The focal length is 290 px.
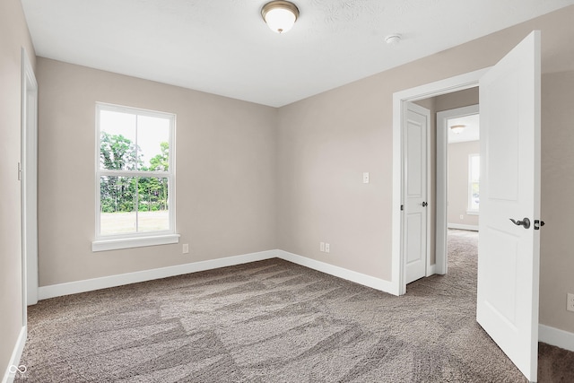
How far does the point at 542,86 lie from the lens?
2238 millimetres

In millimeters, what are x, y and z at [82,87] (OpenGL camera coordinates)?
(-2234, 1139, -3209)

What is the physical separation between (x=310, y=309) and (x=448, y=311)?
51.1 inches

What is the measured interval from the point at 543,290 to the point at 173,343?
283 centimetres

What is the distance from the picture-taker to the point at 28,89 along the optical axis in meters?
2.82

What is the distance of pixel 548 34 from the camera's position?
2.22 metres

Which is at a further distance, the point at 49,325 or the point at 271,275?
the point at 271,275

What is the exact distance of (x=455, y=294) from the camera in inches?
126

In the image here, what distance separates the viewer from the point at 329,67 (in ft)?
10.7

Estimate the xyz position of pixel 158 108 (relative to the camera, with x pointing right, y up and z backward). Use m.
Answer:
(-1.63, 1.06, -3.71)

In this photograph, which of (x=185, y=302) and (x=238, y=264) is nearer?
(x=185, y=302)

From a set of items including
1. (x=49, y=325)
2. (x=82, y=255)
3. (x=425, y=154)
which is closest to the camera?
(x=49, y=325)

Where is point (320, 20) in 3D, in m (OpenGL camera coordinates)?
(0.27, 1.35, -2.32)

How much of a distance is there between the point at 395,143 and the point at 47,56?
12.3 ft

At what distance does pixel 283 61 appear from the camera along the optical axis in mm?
3088

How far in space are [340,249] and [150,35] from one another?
3.13 meters

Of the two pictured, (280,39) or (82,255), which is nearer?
(280,39)

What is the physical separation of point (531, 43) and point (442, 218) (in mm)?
2617

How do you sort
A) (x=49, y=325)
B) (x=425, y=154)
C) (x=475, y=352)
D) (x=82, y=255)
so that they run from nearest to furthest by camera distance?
(x=475, y=352) < (x=49, y=325) < (x=82, y=255) < (x=425, y=154)

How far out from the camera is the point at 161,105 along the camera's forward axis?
3738 mm

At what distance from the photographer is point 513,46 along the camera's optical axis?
7.84ft

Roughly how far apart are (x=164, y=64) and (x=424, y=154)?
3.29 metres

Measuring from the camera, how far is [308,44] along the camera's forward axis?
2.71m
